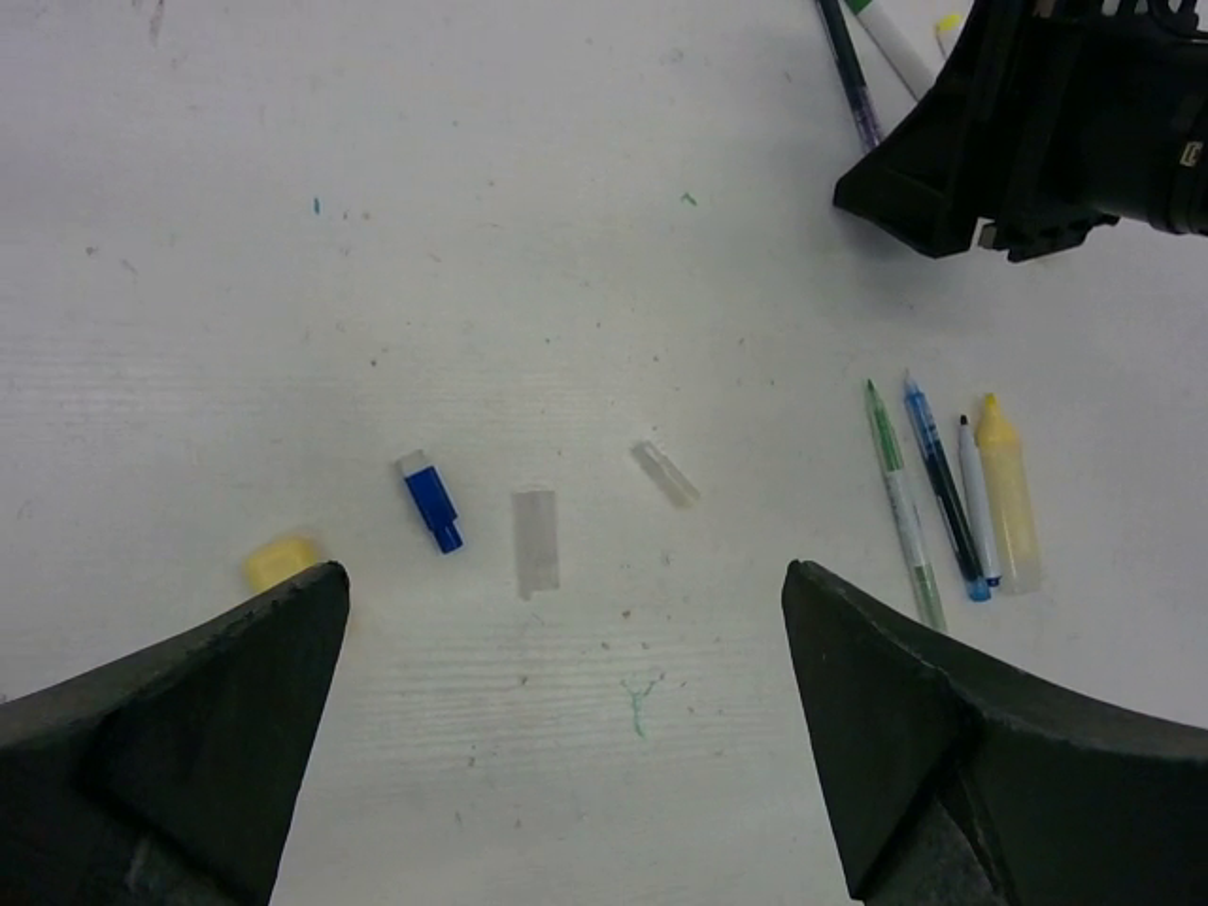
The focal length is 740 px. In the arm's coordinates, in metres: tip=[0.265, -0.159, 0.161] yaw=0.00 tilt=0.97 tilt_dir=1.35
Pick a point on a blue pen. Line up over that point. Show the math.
Blue pen: pixel (916, 404)
Where the gripper would land: (471, 555)
Error right in the image: about 0.219 m
Error up in the image: about 0.073 m
Image right, in the arm's axes = (cos(yaw), sin(yaw)) = (cos(0.00), sin(0.00)) = (1.000, 0.000)
Image up, in the arm's axes = (-sin(yaw), cos(yaw)) = (0.000, 1.000)
Move = error right * image right + error up * image up = 0.219 * (1.000, 0.000) + 0.073 * (0.000, 1.000) = (0.219, 0.073) m
New position = tip + move = (0.265, -0.159) + (0.219, 0.073) = (0.484, -0.086) m
Distance to move = sqrt(0.219^2 + 0.073^2) = 0.231 m
Lined up to begin with (within 0.02 m)? 0.231 >= 0.02, so no
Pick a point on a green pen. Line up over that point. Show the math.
Green pen: pixel (925, 586)
Where the gripper would land: (471, 555)
Error right in the image: about 0.225 m
Error up in the image: about -0.018 m
Image right, in the arm's axes = (cos(yaw), sin(yaw)) = (cos(0.00), sin(0.00)) = (1.000, 0.000)
Image up, in the arm's axes = (-sin(yaw), cos(yaw)) = (0.000, 1.000)
Move = error right * image right + error up * image up = 0.225 * (1.000, 0.000) + (-0.018) * (0.000, 1.000) = (0.225, -0.018) m
New position = tip + move = (0.265, -0.159) + (0.225, -0.018) = (0.490, -0.177) m
Distance to move = sqrt(0.225^2 + (-0.018)^2) = 0.226 m
Lined up to begin with (within 0.02 m)? 0.226 >= 0.02, so no
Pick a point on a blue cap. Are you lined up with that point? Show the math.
Blue cap: pixel (425, 486)
Where the gripper would land: (471, 555)
Error right in the image: about -0.019 m
Error up in the image: about 0.026 m
Image right, in the arm's axes = (cos(yaw), sin(yaw)) = (cos(0.00), sin(0.00)) = (1.000, 0.000)
Image up, in the arm's axes = (-sin(yaw), cos(yaw)) = (0.000, 1.000)
Move = error right * image right + error up * image up = -0.019 * (1.000, 0.000) + 0.026 * (0.000, 1.000) = (-0.019, 0.026) m
New position = tip + move = (0.265, -0.159) + (-0.019, 0.026) = (0.246, -0.133) m
Distance to move = sqrt((-0.019)^2 + 0.026^2) = 0.032 m
Lined up (within 0.02 m)? 0.032 >= 0.02, so no
